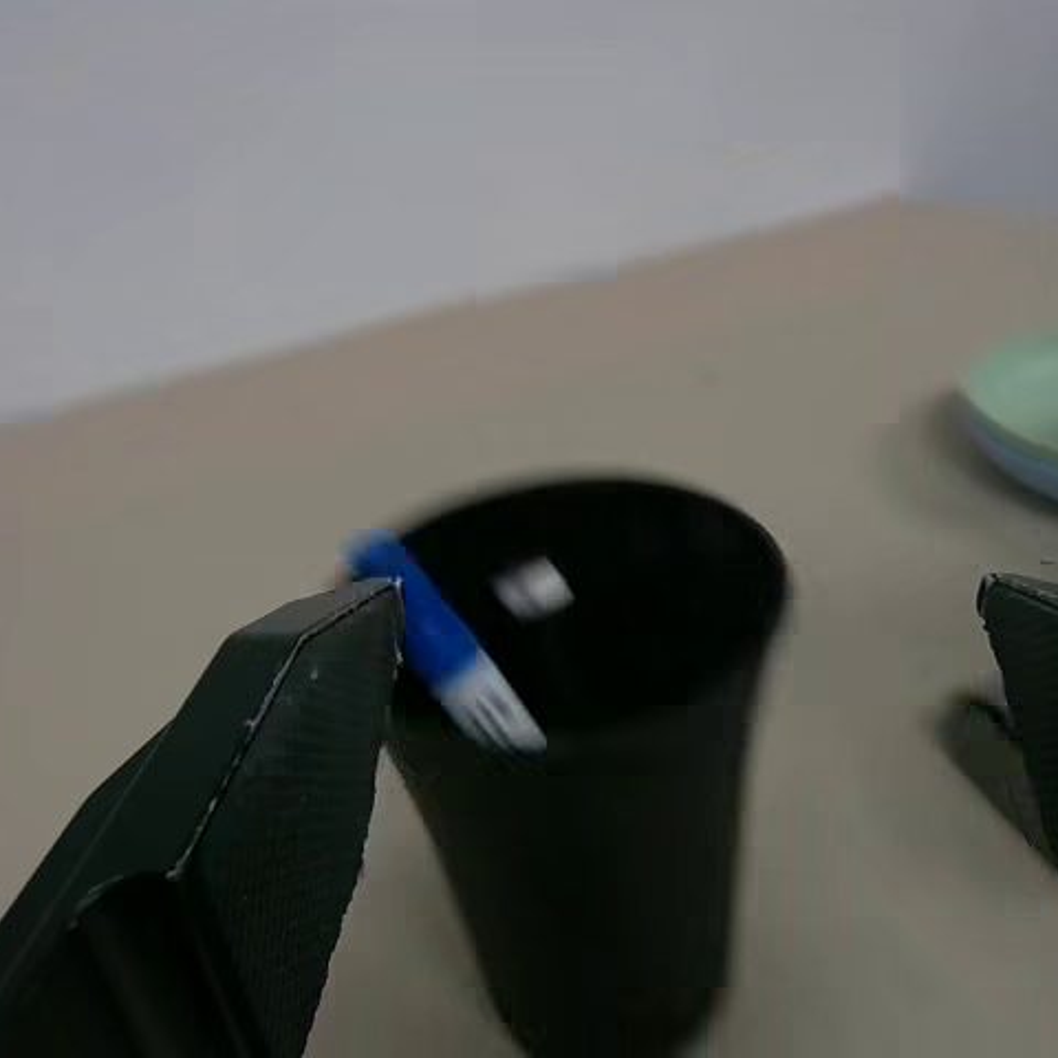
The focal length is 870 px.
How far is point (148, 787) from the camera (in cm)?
6.1
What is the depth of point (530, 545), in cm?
19.0
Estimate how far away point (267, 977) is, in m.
0.066
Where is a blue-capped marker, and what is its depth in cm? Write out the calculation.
Location: (444, 651)
Edges: (417, 671), (468, 629)
Size in the image = sqrt((468 - 417)^2 + (671 - 629)^2) = 66 px
Physical size: about 1.2 cm
Distance from the camera = focal length * physical size / size in the image = 870 * 1.2 / 66 = 15.8 cm
